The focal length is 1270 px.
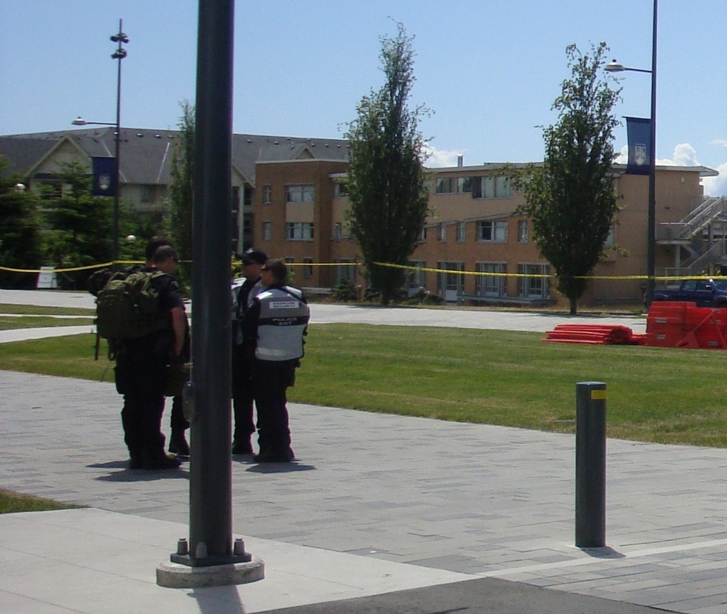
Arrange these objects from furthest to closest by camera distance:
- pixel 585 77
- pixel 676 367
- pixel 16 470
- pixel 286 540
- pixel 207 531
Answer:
pixel 585 77, pixel 676 367, pixel 16 470, pixel 286 540, pixel 207 531

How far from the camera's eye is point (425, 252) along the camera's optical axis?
7375 cm

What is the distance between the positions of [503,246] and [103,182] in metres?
28.0

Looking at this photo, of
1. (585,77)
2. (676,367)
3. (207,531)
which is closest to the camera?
(207,531)

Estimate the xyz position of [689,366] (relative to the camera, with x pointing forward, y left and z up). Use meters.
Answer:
(18.62, -4.77, -0.88)

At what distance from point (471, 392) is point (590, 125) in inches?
1260

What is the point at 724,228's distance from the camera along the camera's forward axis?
2525 inches

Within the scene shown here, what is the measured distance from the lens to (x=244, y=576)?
617cm

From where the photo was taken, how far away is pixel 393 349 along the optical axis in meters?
22.0

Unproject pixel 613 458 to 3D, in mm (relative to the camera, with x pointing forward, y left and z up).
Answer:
(10750, -2115, -1280)

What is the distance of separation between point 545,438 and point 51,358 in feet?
37.2

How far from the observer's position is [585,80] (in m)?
46.0

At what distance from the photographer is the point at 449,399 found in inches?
604

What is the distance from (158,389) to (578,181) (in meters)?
37.6

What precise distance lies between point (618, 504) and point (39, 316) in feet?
87.5

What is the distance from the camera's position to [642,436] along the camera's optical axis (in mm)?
12203

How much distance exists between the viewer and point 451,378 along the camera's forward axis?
683 inches

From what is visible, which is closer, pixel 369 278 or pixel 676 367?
pixel 676 367

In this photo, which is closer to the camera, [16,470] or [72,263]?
[16,470]

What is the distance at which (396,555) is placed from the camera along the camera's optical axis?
6895 mm

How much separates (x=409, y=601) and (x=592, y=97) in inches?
1659

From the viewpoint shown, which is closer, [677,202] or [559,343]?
[559,343]

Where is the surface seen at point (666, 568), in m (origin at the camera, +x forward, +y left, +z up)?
(6.64, -1.58, -1.37)
